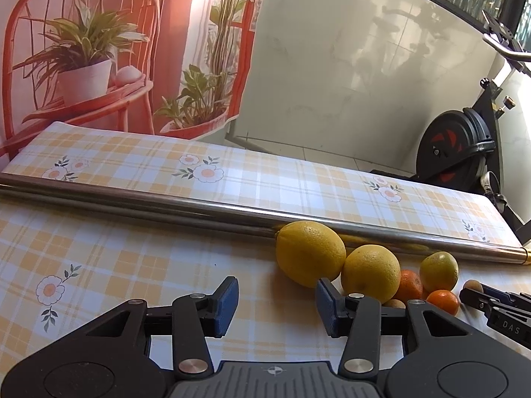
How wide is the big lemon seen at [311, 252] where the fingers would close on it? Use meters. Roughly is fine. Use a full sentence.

The real width of the big lemon seen at [311, 252] is roughly 0.06 meters.

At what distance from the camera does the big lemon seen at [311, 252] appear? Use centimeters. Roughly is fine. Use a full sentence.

In camera coordinates, the big lemon seen at [311, 252] has a depth of 22 centimeters.

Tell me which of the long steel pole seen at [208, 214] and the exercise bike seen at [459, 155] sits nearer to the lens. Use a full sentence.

Of the long steel pole seen at [208, 214] and the exercise bike seen at [459, 155], nearest the camera position is the long steel pole.

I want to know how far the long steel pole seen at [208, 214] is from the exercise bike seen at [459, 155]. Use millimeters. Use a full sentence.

Measured point to point, the long steel pole seen at [208, 214] and the exercise bike seen at [459, 155] are 1123 millimeters apart.

